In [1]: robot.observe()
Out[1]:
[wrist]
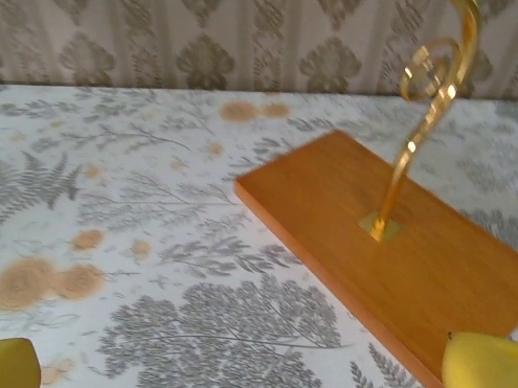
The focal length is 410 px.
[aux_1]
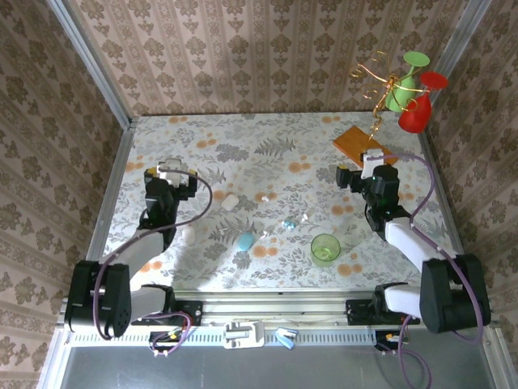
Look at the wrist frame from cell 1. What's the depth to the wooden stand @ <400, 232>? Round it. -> 31 cm.
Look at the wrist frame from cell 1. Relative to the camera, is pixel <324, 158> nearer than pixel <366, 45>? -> Yes.
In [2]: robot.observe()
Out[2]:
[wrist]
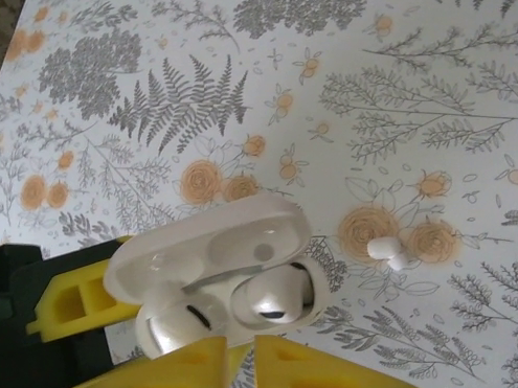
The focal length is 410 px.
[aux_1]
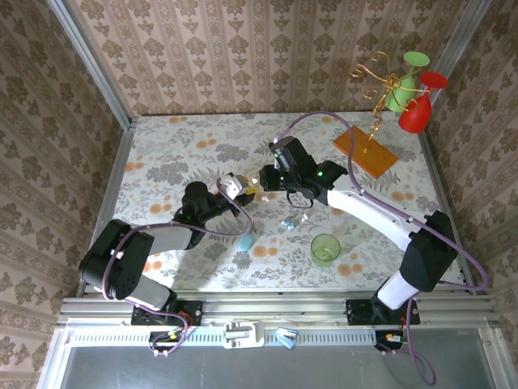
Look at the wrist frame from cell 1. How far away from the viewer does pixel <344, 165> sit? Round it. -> 36 cm.
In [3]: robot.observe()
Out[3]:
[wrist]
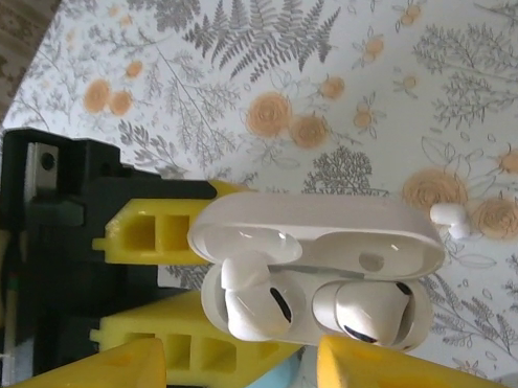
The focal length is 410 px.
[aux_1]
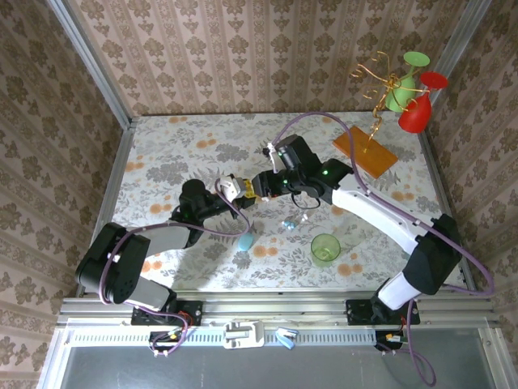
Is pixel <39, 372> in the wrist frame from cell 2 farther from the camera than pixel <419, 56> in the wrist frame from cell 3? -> No.
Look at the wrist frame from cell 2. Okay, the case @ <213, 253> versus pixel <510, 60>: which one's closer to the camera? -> The case @ <213, 253>.
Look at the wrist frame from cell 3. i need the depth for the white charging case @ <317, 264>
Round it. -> 10 cm.
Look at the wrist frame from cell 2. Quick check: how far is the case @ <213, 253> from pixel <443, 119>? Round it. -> 24 cm.
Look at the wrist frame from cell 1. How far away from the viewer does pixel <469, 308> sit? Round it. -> 26 cm.
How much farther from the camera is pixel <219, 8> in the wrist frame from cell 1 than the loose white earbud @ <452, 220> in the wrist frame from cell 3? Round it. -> 16 cm.
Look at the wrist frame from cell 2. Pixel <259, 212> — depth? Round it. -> 11 cm.
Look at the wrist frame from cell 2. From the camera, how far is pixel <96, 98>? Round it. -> 43 cm.
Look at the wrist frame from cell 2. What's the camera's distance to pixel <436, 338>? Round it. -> 26 cm.
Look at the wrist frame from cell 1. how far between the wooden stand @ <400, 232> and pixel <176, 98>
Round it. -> 29 cm.
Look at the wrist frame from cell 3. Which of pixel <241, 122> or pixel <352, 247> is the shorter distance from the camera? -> Pixel <352, 247>.
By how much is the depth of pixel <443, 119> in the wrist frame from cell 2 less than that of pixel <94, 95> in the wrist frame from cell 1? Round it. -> 18 cm.
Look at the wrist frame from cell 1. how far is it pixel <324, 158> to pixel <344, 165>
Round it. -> 2 cm.
